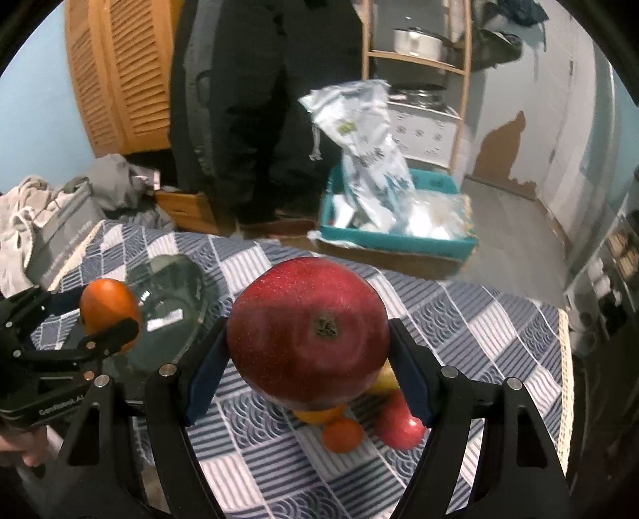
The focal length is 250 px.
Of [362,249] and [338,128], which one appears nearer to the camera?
[338,128]

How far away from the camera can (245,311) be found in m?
0.092

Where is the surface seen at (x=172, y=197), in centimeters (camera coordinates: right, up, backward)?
(-55.9, 24.8, -88.1)

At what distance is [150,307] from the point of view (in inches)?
14.37

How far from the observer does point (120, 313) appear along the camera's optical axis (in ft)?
0.461

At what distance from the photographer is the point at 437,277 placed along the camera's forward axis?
53.5 centimetres

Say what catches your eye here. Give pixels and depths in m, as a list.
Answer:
- big red apple (308, 331): 0.081 m
- wooden shelf (419, 60): 0.451 m
- bowl (172, 311): 0.359 m

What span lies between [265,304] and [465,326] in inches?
13.80

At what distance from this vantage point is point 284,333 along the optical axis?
0.268 ft

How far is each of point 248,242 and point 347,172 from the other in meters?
0.258

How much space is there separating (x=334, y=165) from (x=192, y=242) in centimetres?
39.8

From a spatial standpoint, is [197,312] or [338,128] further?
[338,128]

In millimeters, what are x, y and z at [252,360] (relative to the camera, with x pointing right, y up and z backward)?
(-21, -38, -85)

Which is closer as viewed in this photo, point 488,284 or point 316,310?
point 316,310

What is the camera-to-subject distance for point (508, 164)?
1.118 meters

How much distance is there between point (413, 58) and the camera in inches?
17.87

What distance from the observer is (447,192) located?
0.596 meters

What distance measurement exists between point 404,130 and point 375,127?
0.453ft
